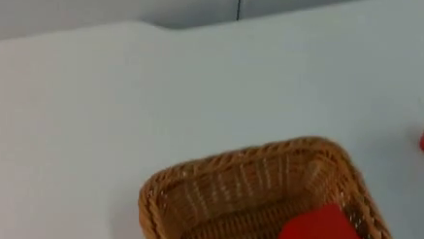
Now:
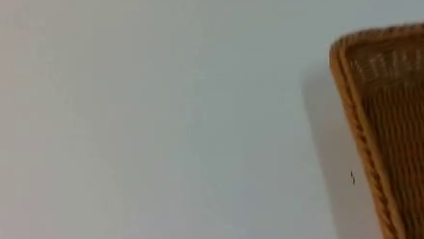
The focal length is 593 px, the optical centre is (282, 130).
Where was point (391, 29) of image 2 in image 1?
[208, 160]
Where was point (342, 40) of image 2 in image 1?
[152, 182]
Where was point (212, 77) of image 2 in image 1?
out of view
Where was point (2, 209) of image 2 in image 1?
out of view
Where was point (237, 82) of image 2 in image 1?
[28, 222]
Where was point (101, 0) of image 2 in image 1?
out of view
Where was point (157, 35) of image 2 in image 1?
out of view
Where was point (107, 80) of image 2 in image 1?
out of view
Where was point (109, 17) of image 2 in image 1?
out of view
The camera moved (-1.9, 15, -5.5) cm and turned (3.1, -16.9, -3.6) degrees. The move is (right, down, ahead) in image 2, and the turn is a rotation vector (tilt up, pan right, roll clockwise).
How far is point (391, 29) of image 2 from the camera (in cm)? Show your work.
Match in image 1: (208, 160)
Lens distortion: small
Corrected for the turn = (208, 160) rotated by (-3.1, 16.9, 3.6) degrees = (381, 194)
Shift in y = 194 − 29 = 165 px
Pixels from centre = 194 − 130 = 64 px
Depth = (focal length × move down − pixels from centre × move ahead) / shift = (593 × 15 − 64 × (-5.5)) / 165 = (8895 − (-352)) / 165 = 9247 / 165 = 56.0 cm
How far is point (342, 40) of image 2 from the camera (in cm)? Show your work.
Match in image 1: (152, 182)
Lens distortion: small
Corrected for the turn = (152, 182) rotated by (-3.1, 16.9, 3.6) degrees = (325, 211)
Shift in y = 211 − 40 = 171 px
Pixels from centre = 211 − 130 = 81 px
Depth = (focal length × move down − pixels from centre × move ahead) / shift = (593 × 15 − 81 × (-5.5)) / 171 = (8895 − (-445.5)) / 171 = 9340.5 / 171 = 54.6 cm
